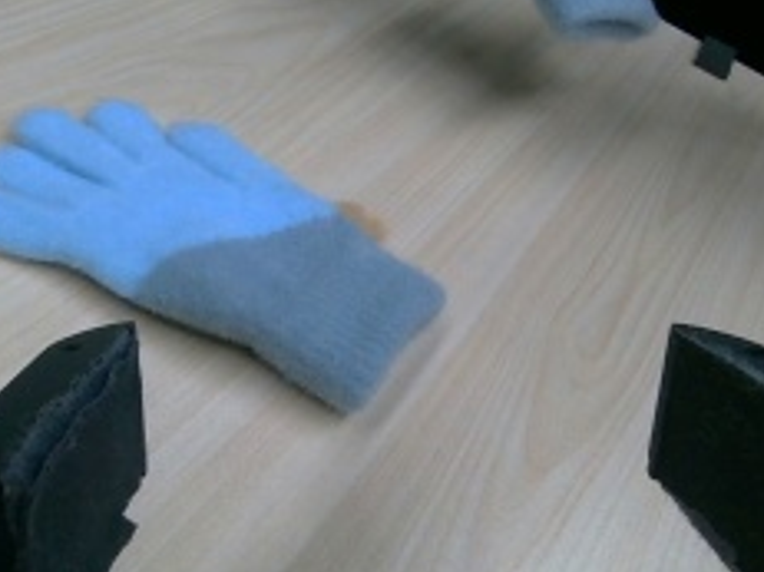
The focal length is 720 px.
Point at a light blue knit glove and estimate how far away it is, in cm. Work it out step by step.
Position in the image: (150, 206)
Endpoints: (4, 145), (414, 330)
Size in the image = √((414 − 4)² + (330 − 145)²) = 450 px
Real size ≈ 13.1 cm
Distance from the camera = focal length × real size ÷ size in the image = 720 × 13.1 ÷ 450 = 21.0 cm
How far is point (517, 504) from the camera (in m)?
0.186
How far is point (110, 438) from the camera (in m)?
0.086
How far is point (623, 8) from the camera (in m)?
0.267
